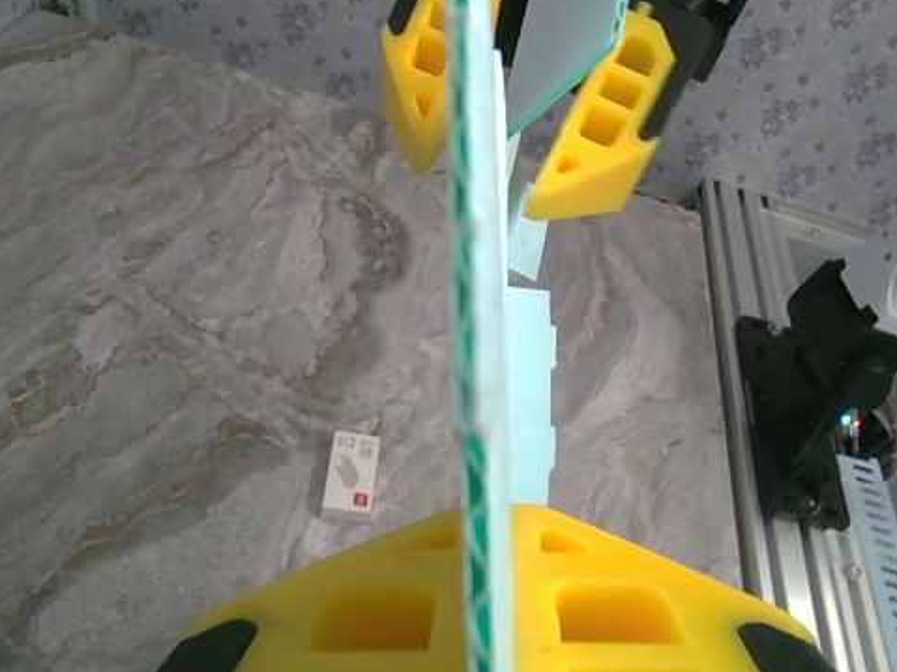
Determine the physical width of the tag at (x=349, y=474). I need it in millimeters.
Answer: 31 mm
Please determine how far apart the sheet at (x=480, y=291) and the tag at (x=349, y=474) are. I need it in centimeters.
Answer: 43.6 cm
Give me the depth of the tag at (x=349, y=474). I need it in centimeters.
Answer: 46.4 cm
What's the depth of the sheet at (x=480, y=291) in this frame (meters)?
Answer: 0.056 m
